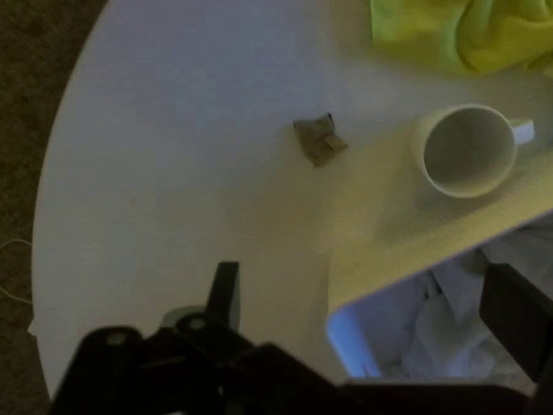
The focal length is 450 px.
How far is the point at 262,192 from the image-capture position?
1.742 ft

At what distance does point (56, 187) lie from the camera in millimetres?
540

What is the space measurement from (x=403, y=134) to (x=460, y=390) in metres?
0.440

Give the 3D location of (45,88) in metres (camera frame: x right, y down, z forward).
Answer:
(-0.648, -0.335, 1.282)

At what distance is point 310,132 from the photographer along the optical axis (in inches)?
20.00

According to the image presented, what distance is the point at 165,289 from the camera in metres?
0.571

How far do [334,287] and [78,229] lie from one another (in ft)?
1.052

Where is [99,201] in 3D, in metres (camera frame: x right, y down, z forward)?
(-0.211, -0.007, 0.543)

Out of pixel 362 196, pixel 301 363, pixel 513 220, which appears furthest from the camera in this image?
pixel 362 196

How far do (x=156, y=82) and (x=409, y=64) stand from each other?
10.72 inches

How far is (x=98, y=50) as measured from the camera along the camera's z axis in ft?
1.618

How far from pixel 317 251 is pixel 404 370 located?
18.6cm

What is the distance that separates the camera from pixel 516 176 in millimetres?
462

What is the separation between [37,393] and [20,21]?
120.4cm

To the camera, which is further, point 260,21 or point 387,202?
point 387,202

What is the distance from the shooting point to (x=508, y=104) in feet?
1.598

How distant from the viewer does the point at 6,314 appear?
4.882ft

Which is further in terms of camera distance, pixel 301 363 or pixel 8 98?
pixel 8 98

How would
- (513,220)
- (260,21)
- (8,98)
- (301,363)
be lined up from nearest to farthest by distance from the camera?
(301,363) → (513,220) → (260,21) → (8,98)

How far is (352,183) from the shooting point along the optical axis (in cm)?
52.3

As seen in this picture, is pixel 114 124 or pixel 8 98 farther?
pixel 8 98

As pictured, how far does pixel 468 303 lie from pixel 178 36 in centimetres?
43.2

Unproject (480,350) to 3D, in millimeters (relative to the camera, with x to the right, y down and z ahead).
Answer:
(232, 163, 514)
